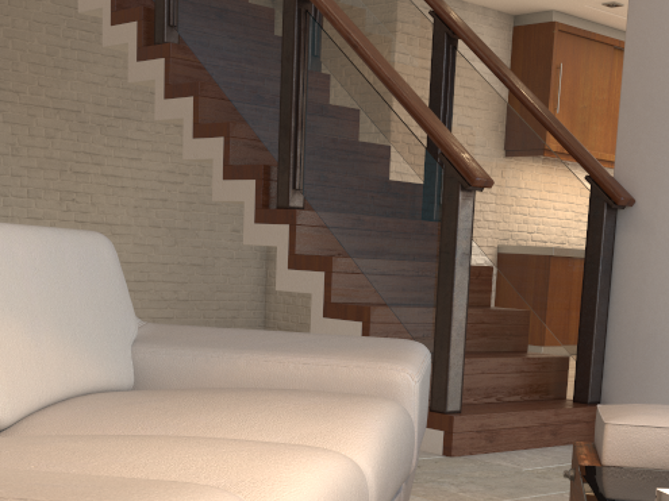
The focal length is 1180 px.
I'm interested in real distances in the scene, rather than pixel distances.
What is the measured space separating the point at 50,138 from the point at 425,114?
5.35 m

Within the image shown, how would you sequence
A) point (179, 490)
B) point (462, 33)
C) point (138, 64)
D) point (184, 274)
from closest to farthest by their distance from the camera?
point (179, 490)
point (462, 33)
point (138, 64)
point (184, 274)

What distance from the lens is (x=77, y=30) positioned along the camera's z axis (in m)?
9.56

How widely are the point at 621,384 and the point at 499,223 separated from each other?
0.99m

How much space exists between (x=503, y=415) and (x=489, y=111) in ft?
5.38

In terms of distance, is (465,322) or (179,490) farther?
(465,322)

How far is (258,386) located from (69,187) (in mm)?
6967

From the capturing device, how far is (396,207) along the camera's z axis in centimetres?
480

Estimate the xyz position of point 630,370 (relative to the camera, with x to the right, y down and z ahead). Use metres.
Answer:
(1.27, 0.50, 5.02)

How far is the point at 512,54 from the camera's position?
1041cm

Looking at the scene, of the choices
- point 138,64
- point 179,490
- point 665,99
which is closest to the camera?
point 179,490

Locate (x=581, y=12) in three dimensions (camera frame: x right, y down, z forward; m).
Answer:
(2.04, -1.91, 10.14)

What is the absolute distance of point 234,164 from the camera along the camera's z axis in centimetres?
560

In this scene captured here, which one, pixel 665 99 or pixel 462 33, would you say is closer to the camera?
pixel 665 99

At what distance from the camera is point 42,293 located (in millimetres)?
2482

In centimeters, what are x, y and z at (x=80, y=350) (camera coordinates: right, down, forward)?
(-54, 22, 258)

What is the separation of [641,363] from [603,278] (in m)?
0.40

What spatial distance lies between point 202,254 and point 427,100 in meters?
4.67

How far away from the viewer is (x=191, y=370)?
113 inches

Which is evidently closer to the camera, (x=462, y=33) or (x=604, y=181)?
(x=604, y=181)

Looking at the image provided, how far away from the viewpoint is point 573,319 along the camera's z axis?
17.1 ft

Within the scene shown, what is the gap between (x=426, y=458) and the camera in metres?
4.39

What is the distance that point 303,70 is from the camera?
527cm
